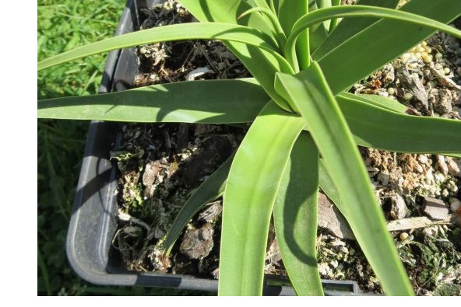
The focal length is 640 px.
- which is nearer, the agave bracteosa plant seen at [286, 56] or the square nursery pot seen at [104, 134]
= agave bracteosa plant
